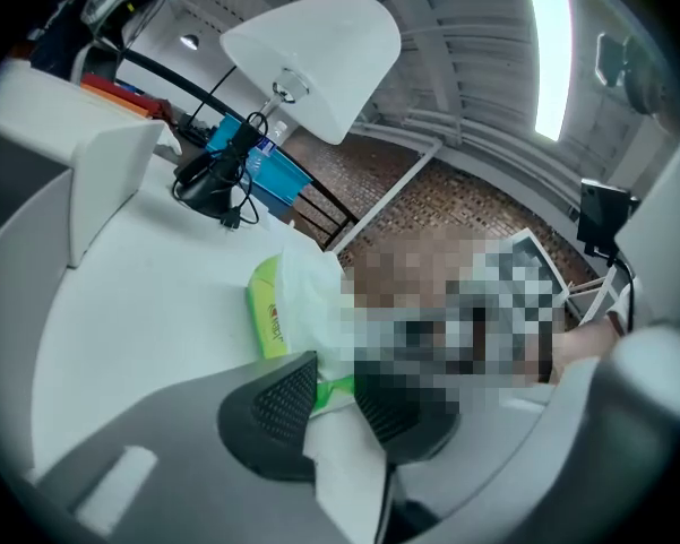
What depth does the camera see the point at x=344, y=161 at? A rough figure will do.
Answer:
285 cm
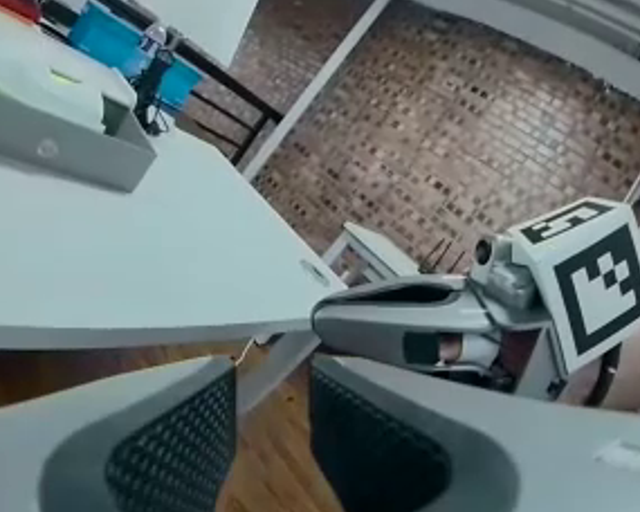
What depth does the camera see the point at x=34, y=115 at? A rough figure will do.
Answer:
21 cm
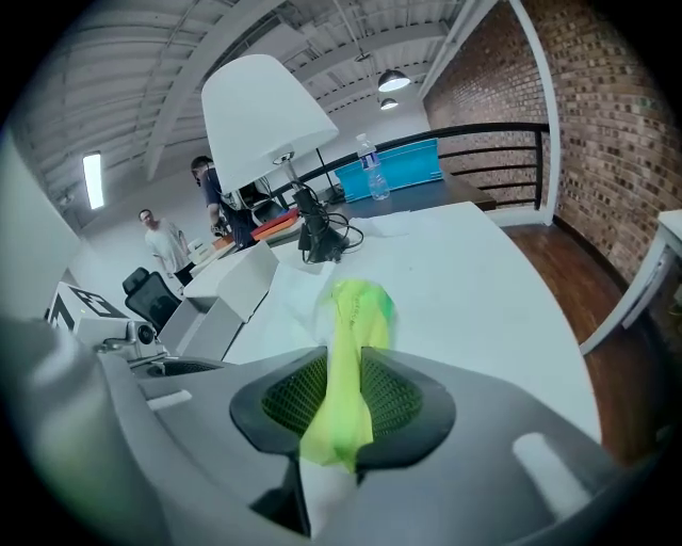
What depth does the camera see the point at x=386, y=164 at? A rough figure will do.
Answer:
51 cm
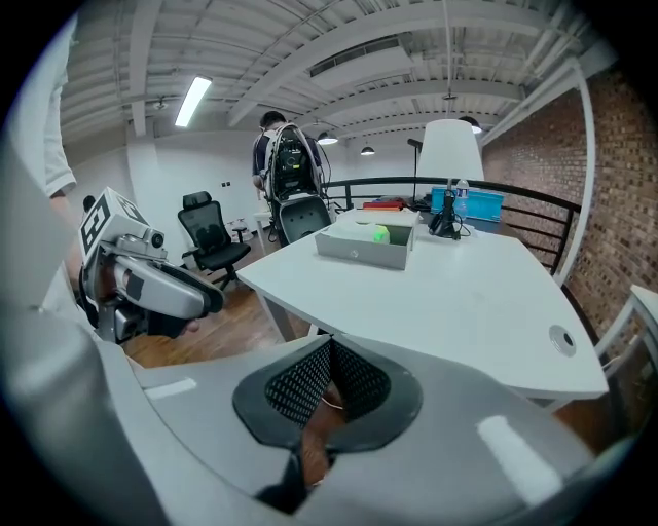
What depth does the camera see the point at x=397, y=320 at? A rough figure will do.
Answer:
21 cm
